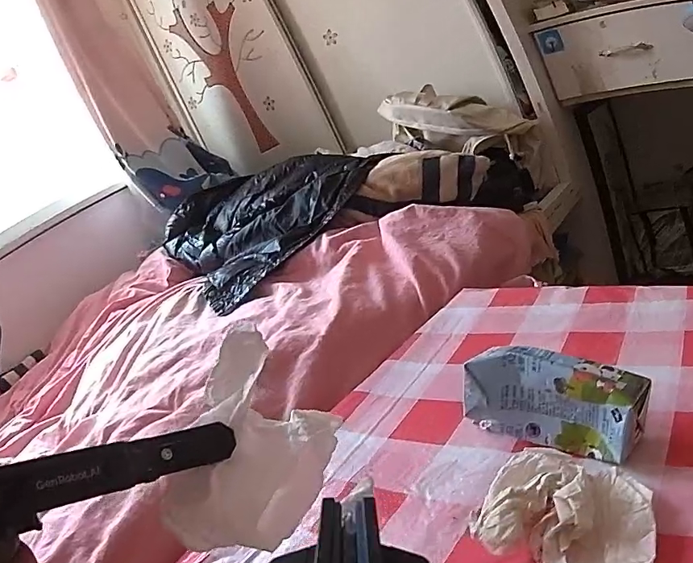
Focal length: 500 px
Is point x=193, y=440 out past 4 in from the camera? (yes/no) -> Yes.
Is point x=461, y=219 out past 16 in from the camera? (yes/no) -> Yes.
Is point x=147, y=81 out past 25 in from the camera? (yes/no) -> Yes.
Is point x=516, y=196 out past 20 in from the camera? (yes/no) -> Yes.
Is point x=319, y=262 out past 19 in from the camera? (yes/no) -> Yes.
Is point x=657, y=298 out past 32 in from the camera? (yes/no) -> No.
